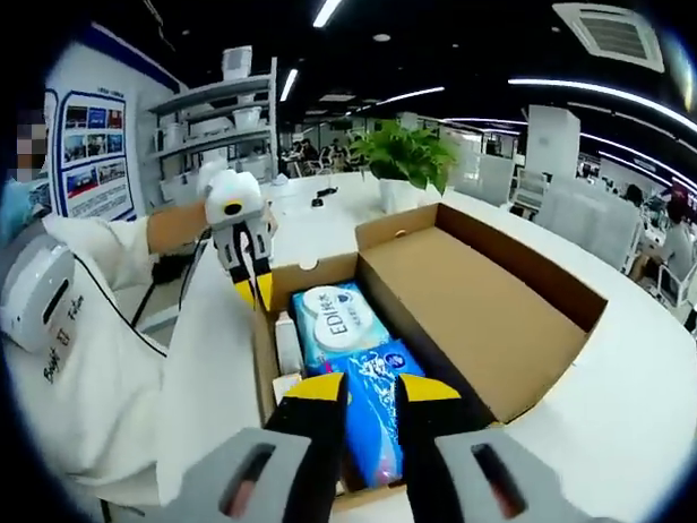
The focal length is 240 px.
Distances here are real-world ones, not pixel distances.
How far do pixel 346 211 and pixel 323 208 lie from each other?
0.107 meters

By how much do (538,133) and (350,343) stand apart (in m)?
5.822

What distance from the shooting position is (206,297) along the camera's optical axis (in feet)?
1.396

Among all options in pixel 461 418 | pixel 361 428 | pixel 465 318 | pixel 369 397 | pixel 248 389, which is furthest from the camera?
pixel 248 389

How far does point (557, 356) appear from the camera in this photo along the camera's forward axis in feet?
0.458

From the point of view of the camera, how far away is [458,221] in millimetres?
335

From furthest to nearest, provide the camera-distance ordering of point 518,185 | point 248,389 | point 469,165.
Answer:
point 518,185
point 469,165
point 248,389

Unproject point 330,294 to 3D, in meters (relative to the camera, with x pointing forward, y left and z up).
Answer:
(0.313, 0.023, -0.044)

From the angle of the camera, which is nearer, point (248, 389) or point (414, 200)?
point (248, 389)

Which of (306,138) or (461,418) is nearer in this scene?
(461,418)

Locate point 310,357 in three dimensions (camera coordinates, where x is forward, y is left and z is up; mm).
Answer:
(238, 41, -102)

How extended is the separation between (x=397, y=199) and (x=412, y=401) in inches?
29.64

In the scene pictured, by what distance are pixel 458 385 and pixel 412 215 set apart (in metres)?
0.270

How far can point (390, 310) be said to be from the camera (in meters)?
0.275

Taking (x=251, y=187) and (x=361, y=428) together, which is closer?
(x=361, y=428)

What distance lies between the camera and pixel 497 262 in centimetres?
27.2

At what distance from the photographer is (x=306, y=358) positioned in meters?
0.249

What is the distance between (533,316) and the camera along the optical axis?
0.186m

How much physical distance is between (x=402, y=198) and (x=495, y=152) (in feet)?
16.564

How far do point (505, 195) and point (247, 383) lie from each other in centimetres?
187.7

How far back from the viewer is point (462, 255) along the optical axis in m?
0.297

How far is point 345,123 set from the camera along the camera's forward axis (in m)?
4.944

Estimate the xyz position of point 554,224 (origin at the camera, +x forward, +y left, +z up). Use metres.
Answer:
(0.712, -0.861, 0.165)
